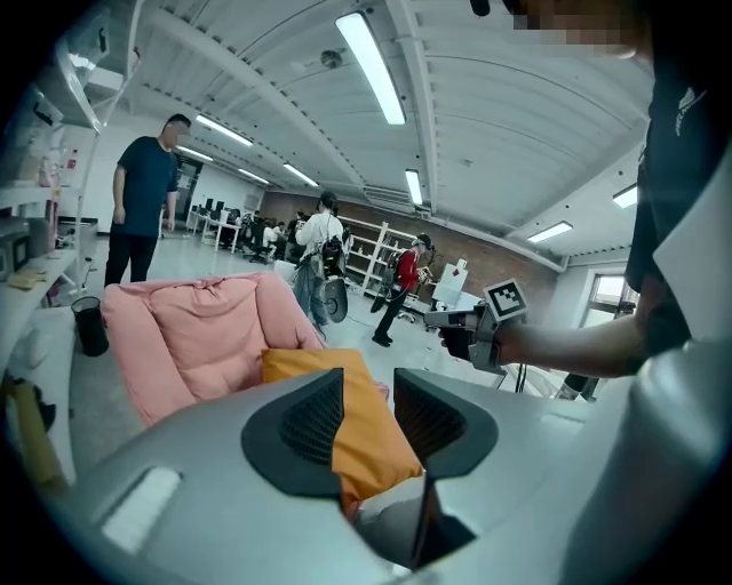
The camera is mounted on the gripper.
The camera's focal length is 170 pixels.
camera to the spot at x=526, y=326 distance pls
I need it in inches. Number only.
9.4
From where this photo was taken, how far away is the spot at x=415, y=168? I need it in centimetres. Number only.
291.0
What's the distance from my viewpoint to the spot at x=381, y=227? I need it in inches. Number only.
182.9
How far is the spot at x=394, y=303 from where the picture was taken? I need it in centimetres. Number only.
234.0
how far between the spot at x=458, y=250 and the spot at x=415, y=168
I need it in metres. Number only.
2.455
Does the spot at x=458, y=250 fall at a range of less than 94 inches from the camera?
No
